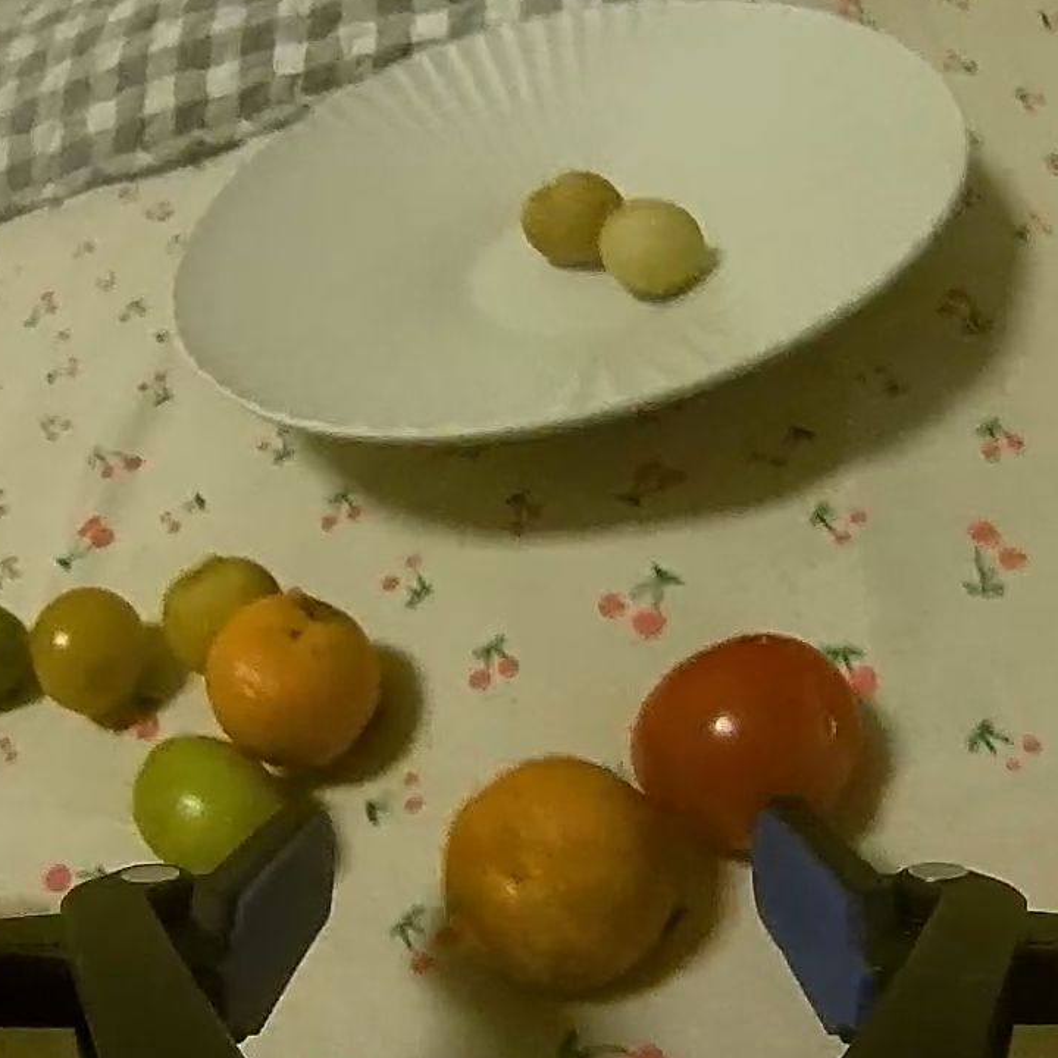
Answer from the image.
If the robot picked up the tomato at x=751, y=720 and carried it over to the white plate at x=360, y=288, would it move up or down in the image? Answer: up
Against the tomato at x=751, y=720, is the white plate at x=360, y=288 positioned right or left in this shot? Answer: left
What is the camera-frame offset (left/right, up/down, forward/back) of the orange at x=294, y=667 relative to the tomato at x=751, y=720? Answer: left by 0.079 m, up by 0.004 m and forward by 0.038 m
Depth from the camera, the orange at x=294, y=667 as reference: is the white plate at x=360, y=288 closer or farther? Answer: farther
